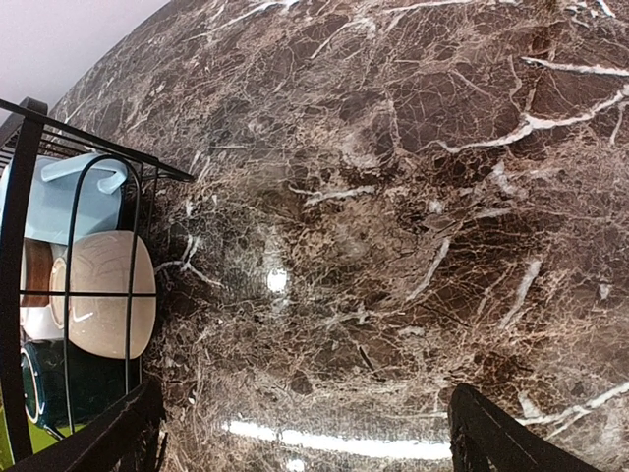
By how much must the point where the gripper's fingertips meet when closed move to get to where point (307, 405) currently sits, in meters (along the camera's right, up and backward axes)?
(0.001, -0.059, -0.110)

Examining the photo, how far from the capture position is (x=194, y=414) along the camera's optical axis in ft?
0.817

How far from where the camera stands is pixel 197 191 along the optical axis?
274 millimetres

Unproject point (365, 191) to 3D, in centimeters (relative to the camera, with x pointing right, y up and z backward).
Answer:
(3.7, 2.8, -20.4)

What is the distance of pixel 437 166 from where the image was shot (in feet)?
0.604

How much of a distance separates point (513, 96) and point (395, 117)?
77 millimetres

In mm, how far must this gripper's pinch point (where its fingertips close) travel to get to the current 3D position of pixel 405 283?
111

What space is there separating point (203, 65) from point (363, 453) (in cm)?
35.8

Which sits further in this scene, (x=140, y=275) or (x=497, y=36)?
(x=140, y=275)

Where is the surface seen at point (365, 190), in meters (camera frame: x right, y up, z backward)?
(0.037, 0.029, -0.204)

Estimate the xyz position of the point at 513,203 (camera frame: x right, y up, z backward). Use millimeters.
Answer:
(115, 19, -161)

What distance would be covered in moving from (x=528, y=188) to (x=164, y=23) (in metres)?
0.449

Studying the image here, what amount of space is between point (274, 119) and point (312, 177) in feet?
0.199

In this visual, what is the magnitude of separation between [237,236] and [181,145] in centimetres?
11.8

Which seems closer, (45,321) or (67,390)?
(67,390)

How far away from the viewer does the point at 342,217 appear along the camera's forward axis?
0.687 feet

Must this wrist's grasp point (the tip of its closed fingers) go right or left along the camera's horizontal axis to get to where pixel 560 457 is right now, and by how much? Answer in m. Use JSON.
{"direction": "right", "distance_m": 0.056}

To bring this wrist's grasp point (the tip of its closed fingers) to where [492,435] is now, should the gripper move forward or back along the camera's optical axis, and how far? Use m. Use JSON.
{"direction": "back", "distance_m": 0.027}

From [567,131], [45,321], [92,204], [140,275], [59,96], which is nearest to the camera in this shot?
[567,131]

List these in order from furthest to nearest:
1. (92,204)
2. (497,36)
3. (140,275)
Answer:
(92,204)
(140,275)
(497,36)

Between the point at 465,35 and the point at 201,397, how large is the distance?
0.335 meters

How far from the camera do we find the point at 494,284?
162 millimetres

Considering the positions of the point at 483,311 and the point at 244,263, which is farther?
the point at 244,263

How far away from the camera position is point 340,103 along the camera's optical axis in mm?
220

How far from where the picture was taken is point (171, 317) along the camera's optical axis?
0.891 feet

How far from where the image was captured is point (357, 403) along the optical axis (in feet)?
0.618

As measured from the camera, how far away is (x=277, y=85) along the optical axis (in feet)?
0.813
